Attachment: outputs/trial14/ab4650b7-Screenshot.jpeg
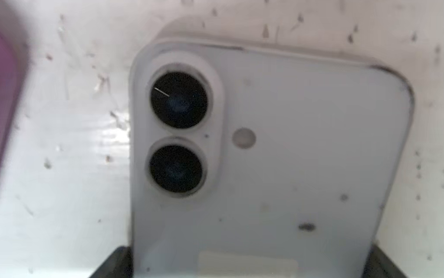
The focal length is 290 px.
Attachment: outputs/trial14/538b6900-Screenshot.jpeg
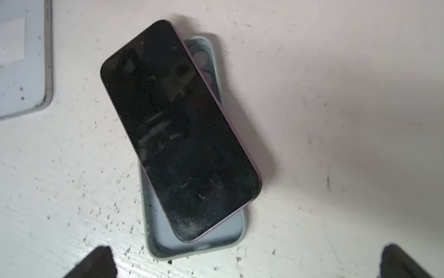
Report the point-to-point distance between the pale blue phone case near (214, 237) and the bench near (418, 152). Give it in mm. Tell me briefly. Approximately 152 millimetres.
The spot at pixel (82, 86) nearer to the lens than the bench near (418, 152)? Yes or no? no
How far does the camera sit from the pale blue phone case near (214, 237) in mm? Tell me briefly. Depth: 224 millimetres.
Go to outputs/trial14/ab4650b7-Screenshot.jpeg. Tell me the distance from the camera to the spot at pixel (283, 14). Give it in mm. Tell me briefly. Around 69 millimetres.
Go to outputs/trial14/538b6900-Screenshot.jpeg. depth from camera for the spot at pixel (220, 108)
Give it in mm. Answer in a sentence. It's about 213 millimetres away.
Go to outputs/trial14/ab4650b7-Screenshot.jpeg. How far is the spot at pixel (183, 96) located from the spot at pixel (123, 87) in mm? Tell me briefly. Around 23 millimetres.
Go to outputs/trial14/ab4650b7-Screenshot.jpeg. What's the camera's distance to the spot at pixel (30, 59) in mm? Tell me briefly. Looks like 81 millimetres.
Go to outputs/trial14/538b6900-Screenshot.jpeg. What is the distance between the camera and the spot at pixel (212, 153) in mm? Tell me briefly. Roughly 212 millimetres.
